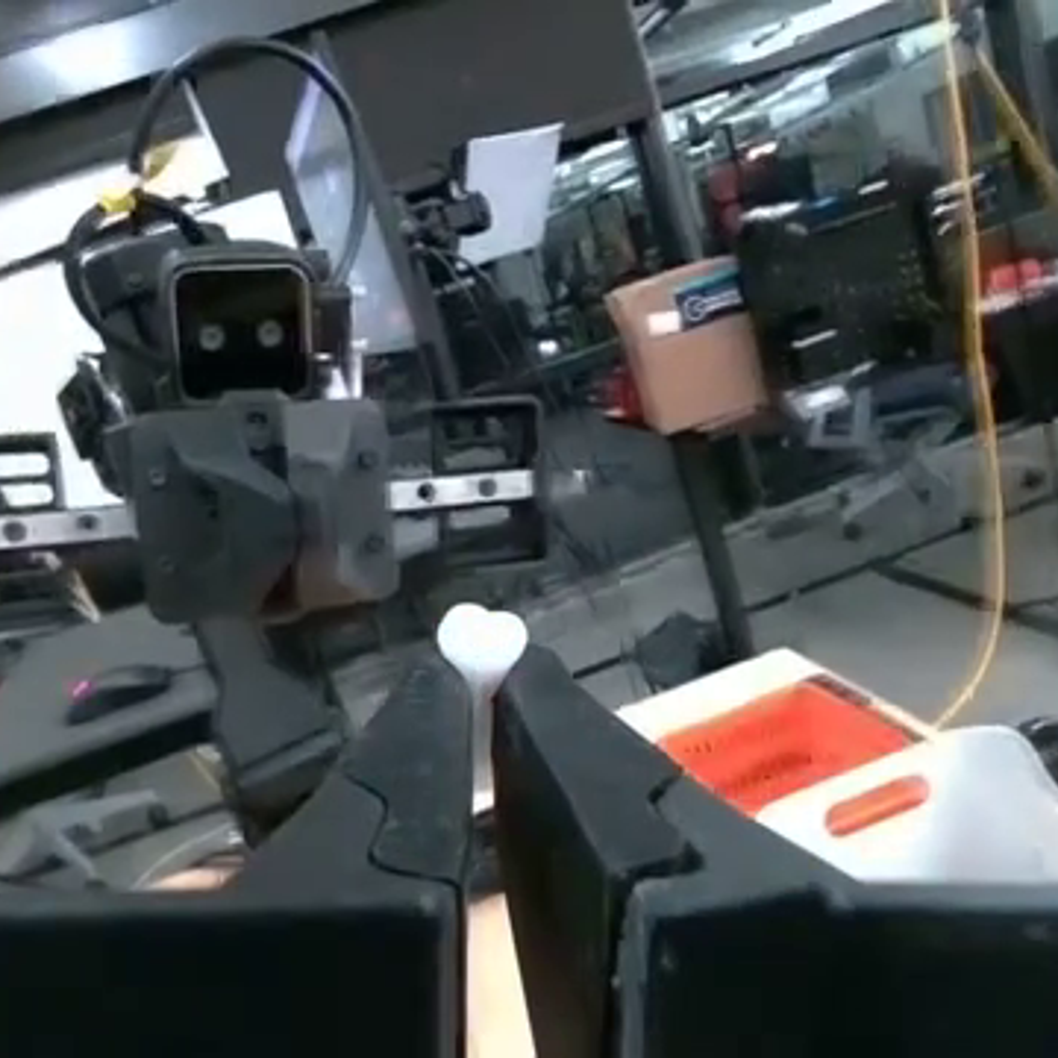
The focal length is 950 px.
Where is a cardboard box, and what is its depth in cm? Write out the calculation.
Location: (683, 318)
Opposite edges: (667, 271), (713, 429)
Span in pixels = sqrt((713 - 667)^2 + (429 - 271)^2) = 165 px
Real span ≈ 39.3 cm
Depth = focal length * real span / span in pixels = 950 * 39.3 / 165 = 226.3 cm
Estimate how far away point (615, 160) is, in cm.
340.0
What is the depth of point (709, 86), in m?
3.430
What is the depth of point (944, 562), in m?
2.942
